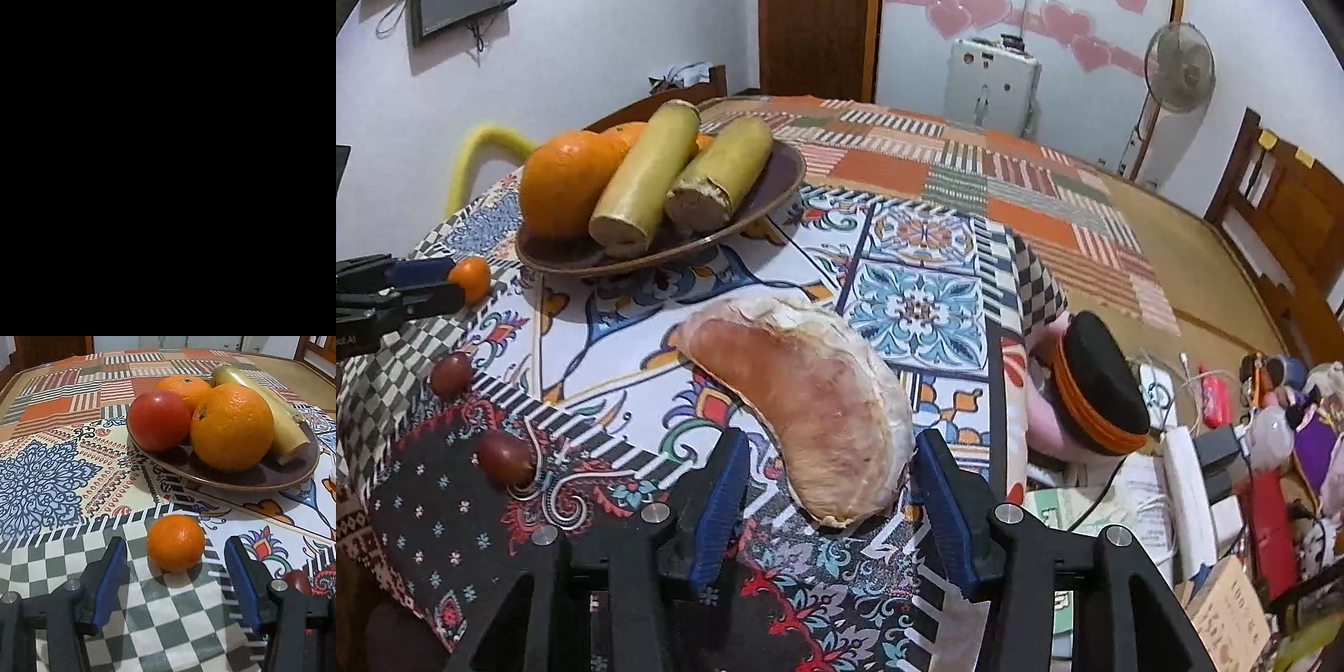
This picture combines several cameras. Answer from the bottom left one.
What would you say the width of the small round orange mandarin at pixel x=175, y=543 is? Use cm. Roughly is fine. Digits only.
3
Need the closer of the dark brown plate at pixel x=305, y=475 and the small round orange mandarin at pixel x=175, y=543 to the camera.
small round orange mandarin
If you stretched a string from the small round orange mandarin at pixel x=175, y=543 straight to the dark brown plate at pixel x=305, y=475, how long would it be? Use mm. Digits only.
122
